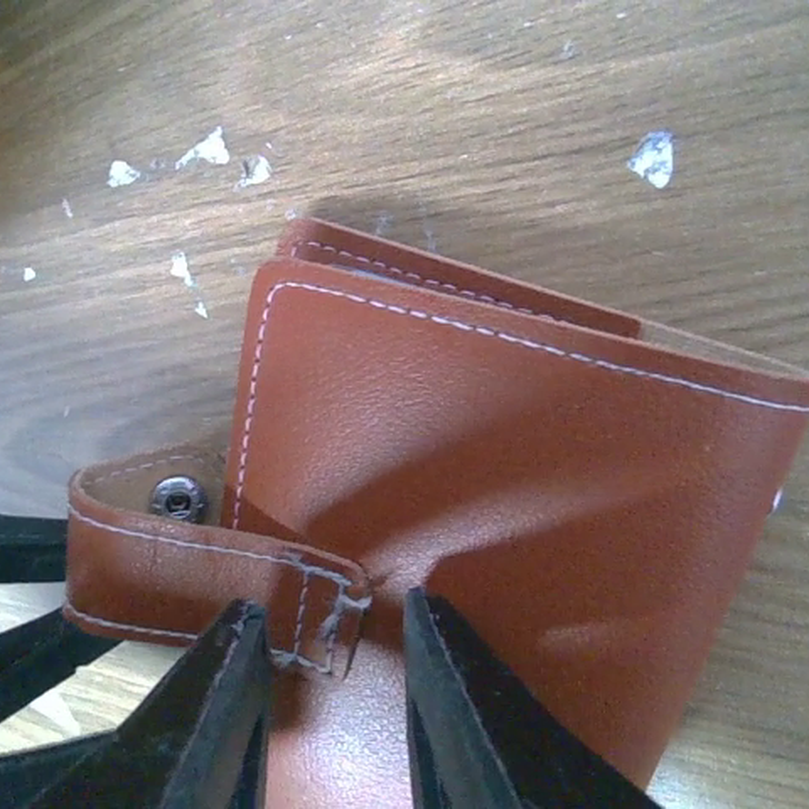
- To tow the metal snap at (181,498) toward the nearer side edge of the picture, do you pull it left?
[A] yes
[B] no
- A
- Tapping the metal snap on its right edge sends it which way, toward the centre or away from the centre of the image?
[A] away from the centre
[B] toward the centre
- A
